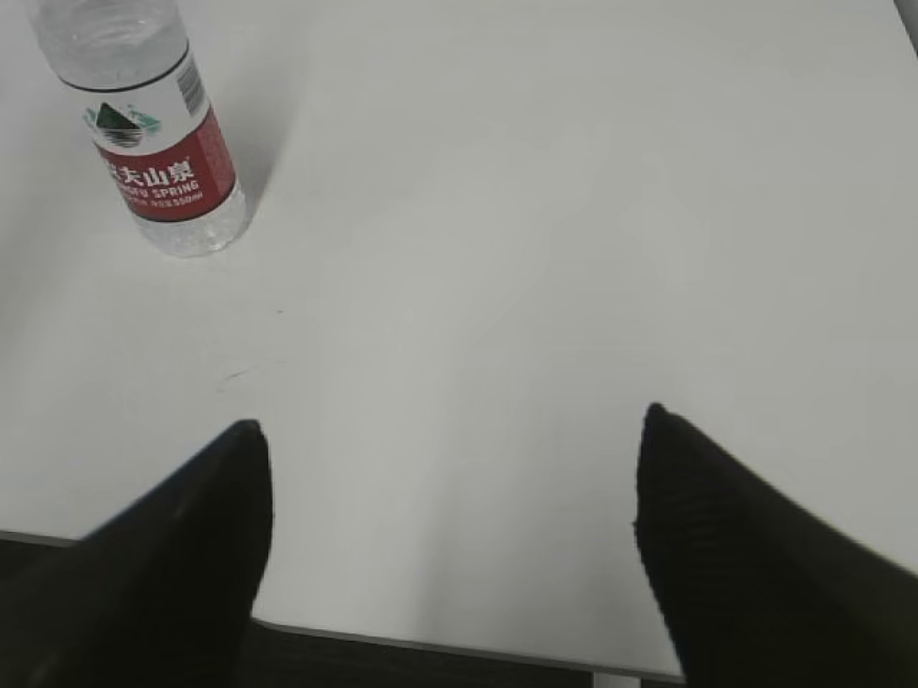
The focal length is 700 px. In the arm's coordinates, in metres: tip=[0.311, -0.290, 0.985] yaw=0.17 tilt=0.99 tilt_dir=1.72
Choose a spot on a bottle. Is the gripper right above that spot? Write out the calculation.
Bottle: pixel (119, 50)
Going straight down, the gripper lands at: (434, 650)
Error right in the picture ≈ -0.143 m
Error up in the picture ≈ 0.232 m
Picture right, in the arm's axes = (cos(yaw), sin(yaw)) = (cos(0.17), sin(0.17)) = (0.986, 0.169)
Picture up, in the arm's axes = (-sin(yaw), cos(yaw)) = (-0.169, 0.986)
Move = error right × picture right + error up × picture up = -0.143 × (0.986, 0.169) + 0.232 × (-0.169, 0.986) = (-0.180, 0.205) m
Target = tip + move = (0.311, -0.290) + (-0.180, 0.205) = (0.131, -0.085) m
Distance to move = √((-0.180)² + 0.205²) = 0.273 m
Lined up (within 0.02 m)? 0.273 ≥ 0.02, so no
